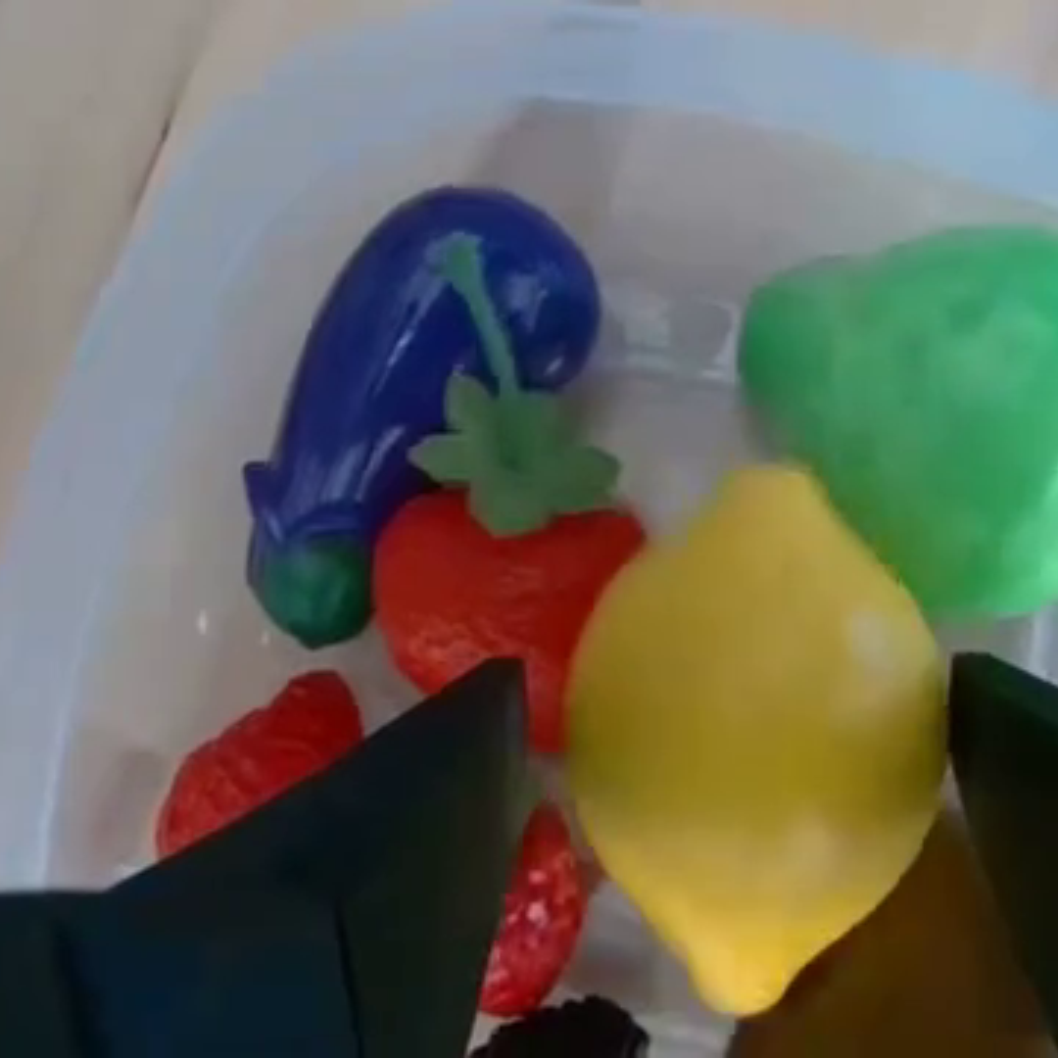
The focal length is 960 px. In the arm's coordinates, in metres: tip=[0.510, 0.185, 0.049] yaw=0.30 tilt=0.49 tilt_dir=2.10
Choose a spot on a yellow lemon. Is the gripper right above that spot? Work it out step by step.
Yellow lemon: at (762, 733)
Going straight down, the gripper lands at: (751, 697)
Error right in the image: about 0.001 m
Error up in the image: about -0.003 m
Image right, in the arm's axes = (cos(yaw), sin(yaw)) = (cos(0.30), sin(0.30)) = (0.955, 0.296)
Image up, in the arm's axes = (-sin(yaw), cos(yaw)) = (-0.296, 0.955)
Move = error right * image right + error up * image up = 0.001 * (0.955, 0.296) + (-0.003) * (-0.296, 0.955) = (0.002, -0.003) m
Target = tip + move = (0.510, 0.185) + (0.002, -0.003) = (0.512, 0.182) m
Length of the move = sqrt(0.002^2 + (-0.003)^2) = 0.004 m
Lined up (within 0.02 m)? 0.004 < 0.02, so yes
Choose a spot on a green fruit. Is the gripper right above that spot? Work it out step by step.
Green fruit: at (965, 398)
Going straight down, the gripper lands at: (751, 697)
Error right in the image: about 0.024 m
Error up in the image: about 0.033 m
Image right, in the arm's axes = (cos(yaw), sin(yaw)) = (cos(0.30), sin(0.30)) = (0.955, 0.296)
Image up, in the arm's axes = (-sin(yaw), cos(yaw)) = (-0.296, 0.955)
Move = error right * image right + error up * image up = 0.024 * (0.955, 0.296) + 0.033 * (-0.296, 0.955) = (0.013, 0.039) m
Target = tip + move = (0.510, 0.185) + (0.013, 0.039) = (0.523, 0.224) m
Length of the move = sqrt(0.013^2 + 0.039^2) = 0.041 m
Lined up (within 0.02 m)? 0.041 >= 0.02, so no
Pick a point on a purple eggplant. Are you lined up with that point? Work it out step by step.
Purple eggplant: at (407, 351)
Going straight down, the gripper lands at: (751, 697)
Error right in the image: about -0.044 m
Error up in the image: about 0.043 m
Image right, in the arm's axes = (cos(yaw), sin(yaw)) = (cos(0.30), sin(0.30)) = (0.955, 0.296)
Image up, in the arm's axes = (-sin(yaw), cos(yaw)) = (-0.296, 0.955)
Move = error right * image right + error up * image up = -0.044 * (0.955, 0.296) + 0.043 * (-0.296, 0.955) = (-0.055, 0.028) m
Target = tip + move = (0.510, 0.185) + (-0.055, 0.028) = (0.455, 0.213) m
Length of the move = sqrt((-0.055)^2 + 0.028^2) = 0.062 m
Lined up (within 0.02 m)? 0.062 >= 0.02, so no
